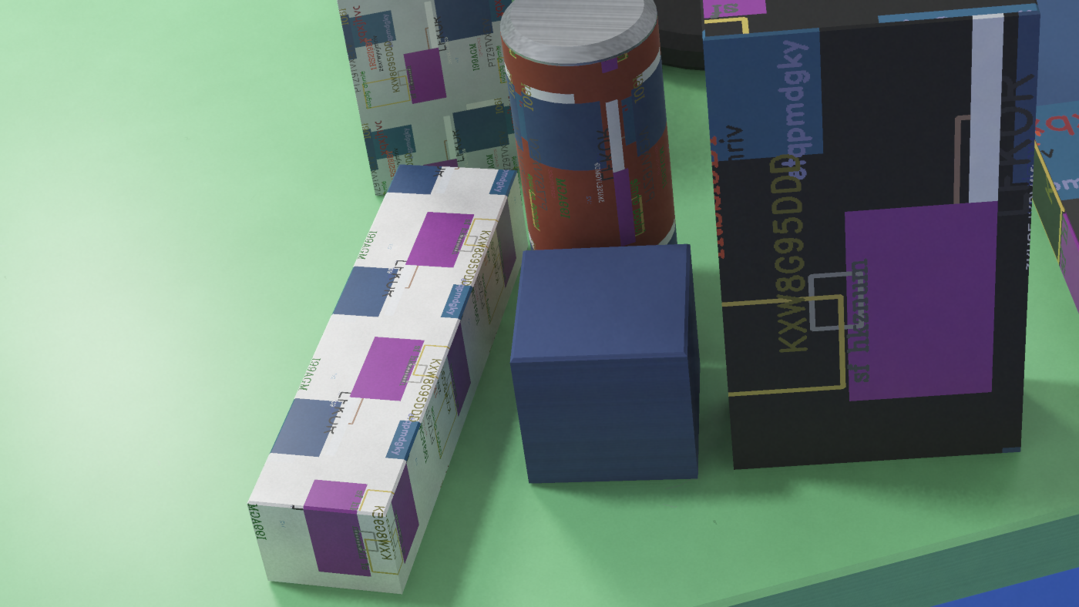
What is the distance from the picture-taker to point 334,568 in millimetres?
724

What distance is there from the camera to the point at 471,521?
748 mm

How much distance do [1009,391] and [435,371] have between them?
0.192 meters

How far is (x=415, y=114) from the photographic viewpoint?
34.33 inches

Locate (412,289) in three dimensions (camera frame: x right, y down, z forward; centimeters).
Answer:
(-4.5, -0.5, 78.6)

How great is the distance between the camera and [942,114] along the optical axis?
65.5 centimetres

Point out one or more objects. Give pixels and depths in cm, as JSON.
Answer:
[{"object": "cube", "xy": [607, 364], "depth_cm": 71.9}]

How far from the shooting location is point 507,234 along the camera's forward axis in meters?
0.826

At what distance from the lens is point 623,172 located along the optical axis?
0.751 metres

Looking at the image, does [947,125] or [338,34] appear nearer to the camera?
[947,125]

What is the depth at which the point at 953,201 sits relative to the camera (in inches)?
26.61

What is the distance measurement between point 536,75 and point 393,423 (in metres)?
0.125

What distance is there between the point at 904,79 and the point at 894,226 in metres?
0.055

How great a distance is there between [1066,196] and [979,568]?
0.156 m

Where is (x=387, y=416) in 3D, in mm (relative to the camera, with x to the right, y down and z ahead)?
(-51, 38, 736)

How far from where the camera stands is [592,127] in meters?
0.736

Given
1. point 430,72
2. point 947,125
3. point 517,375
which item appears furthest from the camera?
point 430,72

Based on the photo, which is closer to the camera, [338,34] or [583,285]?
[583,285]
